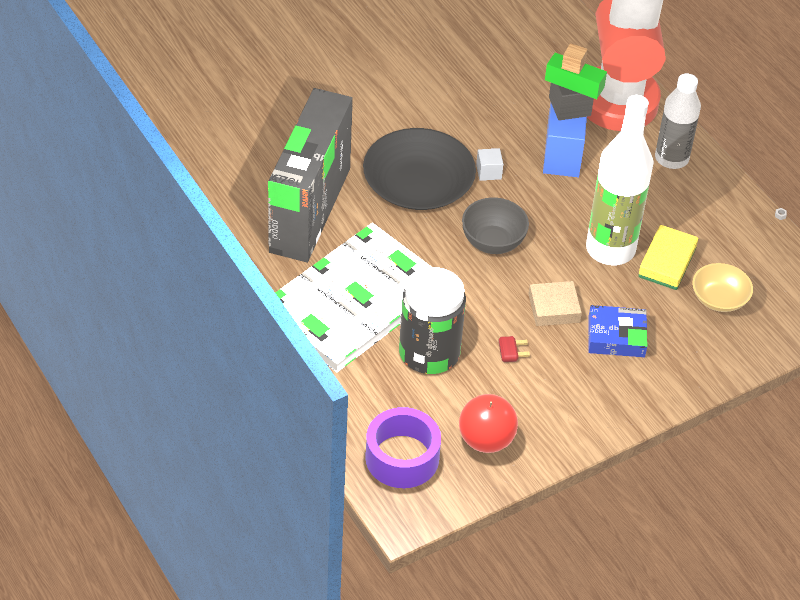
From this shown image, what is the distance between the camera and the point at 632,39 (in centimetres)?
304.3

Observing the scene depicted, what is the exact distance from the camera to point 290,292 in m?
2.905

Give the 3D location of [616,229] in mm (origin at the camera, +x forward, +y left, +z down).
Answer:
(2934, -318, -104)

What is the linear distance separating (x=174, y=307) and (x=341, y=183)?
45.4cm

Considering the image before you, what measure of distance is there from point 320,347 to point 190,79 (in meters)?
0.608

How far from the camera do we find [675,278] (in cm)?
294.9

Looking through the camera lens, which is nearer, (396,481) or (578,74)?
(396,481)

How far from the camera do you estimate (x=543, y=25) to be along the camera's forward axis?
3.337 metres

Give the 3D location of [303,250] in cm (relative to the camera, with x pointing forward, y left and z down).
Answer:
(295.2, 14.3, -7.3)

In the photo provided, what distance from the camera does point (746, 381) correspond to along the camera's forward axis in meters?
2.859

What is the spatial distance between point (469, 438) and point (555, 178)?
56.0 centimetres

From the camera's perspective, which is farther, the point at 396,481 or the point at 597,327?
the point at 597,327

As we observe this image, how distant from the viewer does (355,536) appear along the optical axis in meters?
3.461

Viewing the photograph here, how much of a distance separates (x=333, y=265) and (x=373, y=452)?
36.5 centimetres

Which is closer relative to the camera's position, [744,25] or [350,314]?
[350,314]

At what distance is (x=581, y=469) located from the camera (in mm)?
2746

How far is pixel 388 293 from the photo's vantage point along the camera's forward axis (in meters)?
2.912

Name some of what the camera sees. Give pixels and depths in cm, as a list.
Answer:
- bowl (419,168): 310.2 cm
- block (575,81): 302.4 cm
